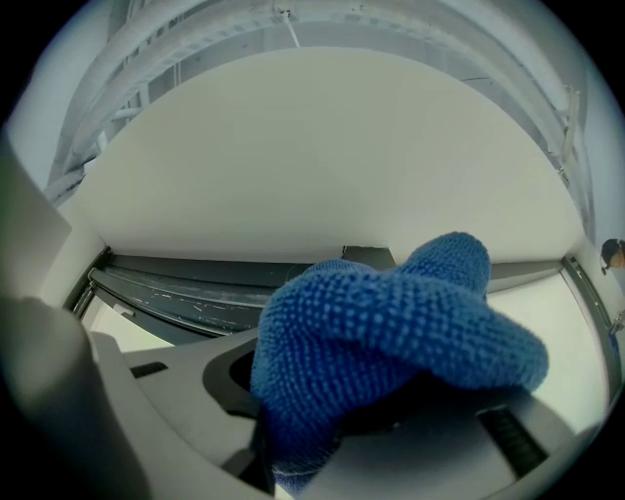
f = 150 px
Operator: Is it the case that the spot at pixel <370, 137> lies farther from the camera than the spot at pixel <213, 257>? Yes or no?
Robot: No.
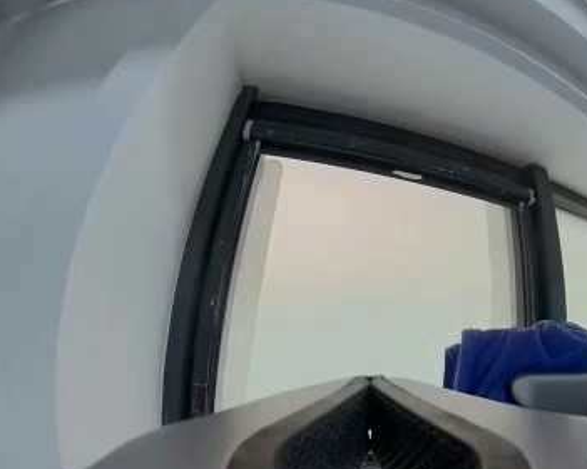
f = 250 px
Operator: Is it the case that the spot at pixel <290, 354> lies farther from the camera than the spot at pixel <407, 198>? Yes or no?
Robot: No.
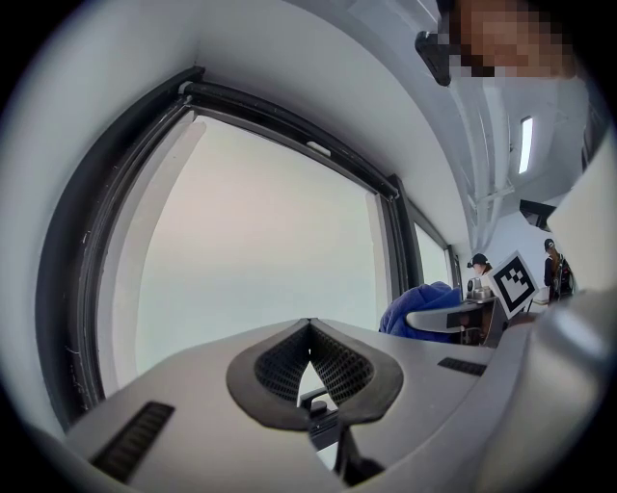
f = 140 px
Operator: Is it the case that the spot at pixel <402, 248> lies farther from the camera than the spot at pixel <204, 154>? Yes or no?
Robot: Yes.
